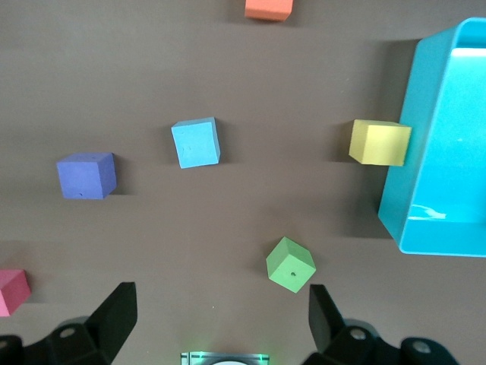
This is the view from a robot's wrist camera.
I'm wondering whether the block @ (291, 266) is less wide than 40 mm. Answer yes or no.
No

